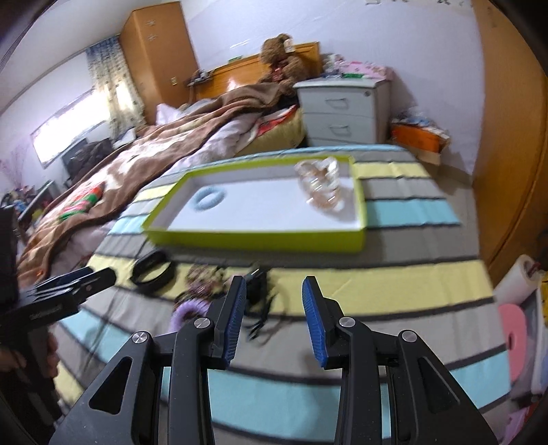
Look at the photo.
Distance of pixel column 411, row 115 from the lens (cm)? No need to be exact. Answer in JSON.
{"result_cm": 88}
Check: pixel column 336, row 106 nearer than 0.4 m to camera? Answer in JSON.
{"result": false}
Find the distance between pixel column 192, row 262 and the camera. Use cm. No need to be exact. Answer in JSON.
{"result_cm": 23}
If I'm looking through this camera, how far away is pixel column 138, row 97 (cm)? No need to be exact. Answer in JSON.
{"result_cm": 182}
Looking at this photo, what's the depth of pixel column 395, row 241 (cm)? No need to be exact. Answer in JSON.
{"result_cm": 19}
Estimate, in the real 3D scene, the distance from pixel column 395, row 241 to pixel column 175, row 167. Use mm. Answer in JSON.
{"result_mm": 654}
